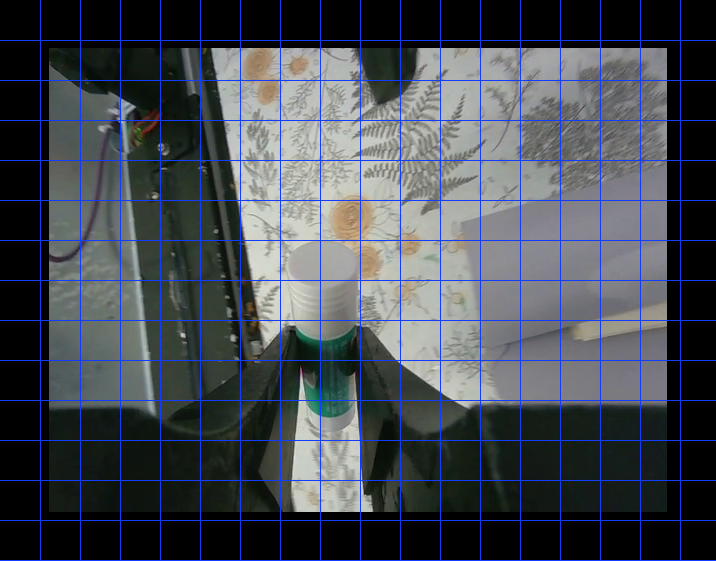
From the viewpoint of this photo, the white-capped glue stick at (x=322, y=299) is 112mm away.
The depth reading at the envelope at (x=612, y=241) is 276mm.
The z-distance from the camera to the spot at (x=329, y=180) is 375mm.
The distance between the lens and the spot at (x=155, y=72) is 448mm.
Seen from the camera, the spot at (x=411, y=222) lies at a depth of 336mm.
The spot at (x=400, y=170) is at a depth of 347mm.
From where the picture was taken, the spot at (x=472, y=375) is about 301mm away.
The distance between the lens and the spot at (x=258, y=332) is 397mm.
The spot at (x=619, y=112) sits 286mm from the camera.
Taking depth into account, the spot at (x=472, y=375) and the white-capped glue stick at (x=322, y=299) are 219mm apart.
